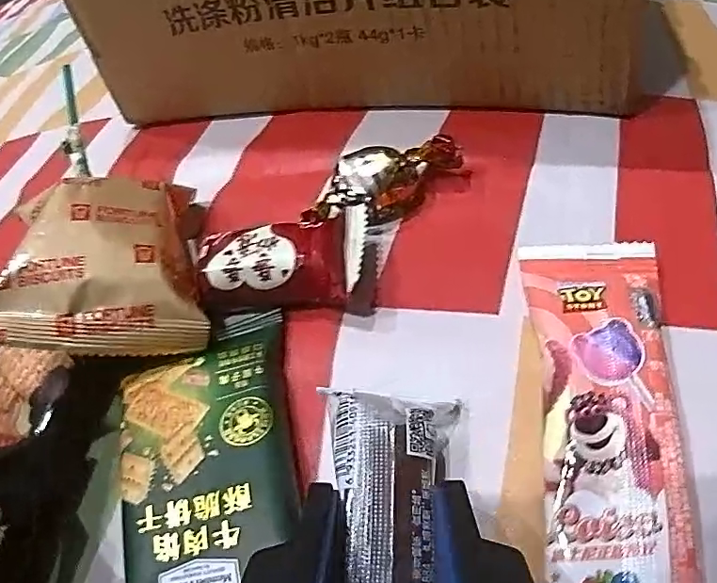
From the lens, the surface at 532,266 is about 6.2 inches away.
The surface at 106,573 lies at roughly 5.2 inches from the camera.
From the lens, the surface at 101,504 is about 5.7 inches away.
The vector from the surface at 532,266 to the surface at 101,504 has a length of 5.5 inches.
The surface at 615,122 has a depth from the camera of 7.9 inches.
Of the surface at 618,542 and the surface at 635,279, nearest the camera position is the surface at 618,542.
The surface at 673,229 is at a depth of 6.4 inches.
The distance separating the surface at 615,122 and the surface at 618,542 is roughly 6.2 inches.
